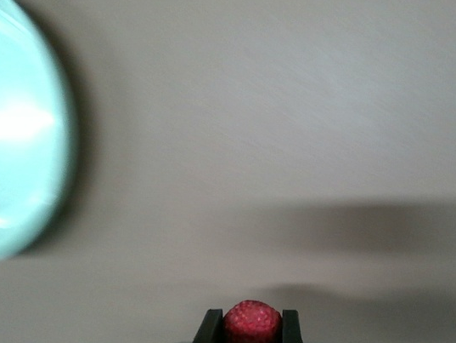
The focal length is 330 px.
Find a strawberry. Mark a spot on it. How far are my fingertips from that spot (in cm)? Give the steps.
Where the fingertips would meet: at (251, 328), depth ≈ 16.4 cm
Strawberry: at (251, 335), depth ≈ 13.4 cm
Ahead = object depth - fingertip depth = 13.4 - 16.4 = -3.0 cm
Right of the fingertips ≈ 0.2 cm
Down from the fingertips ≈ -0.9 cm
Distance = √(ahead² + right² + down²) = √((-3.0)² + 0.2² + (-0.9)²) = 3.1 cm
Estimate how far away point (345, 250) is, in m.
0.19
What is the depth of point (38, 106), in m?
0.23
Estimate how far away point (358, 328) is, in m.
0.20
